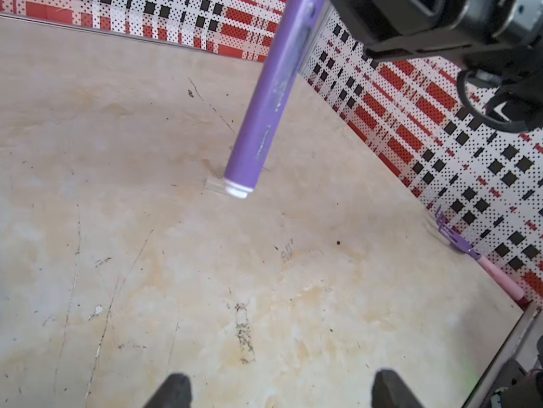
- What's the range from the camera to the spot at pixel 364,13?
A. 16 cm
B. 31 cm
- A. 16 cm
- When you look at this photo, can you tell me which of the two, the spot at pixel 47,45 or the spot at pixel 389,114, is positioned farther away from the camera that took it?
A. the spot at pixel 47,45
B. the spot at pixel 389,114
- B. the spot at pixel 389,114
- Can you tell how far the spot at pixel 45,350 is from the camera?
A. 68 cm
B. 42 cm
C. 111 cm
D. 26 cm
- D. 26 cm
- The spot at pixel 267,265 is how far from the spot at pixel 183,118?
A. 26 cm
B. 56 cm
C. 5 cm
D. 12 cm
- A. 26 cm
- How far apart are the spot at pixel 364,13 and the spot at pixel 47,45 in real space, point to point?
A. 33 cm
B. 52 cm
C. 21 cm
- B. 52 cm
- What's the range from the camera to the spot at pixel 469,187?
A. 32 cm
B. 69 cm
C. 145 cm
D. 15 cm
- B. 69 cm
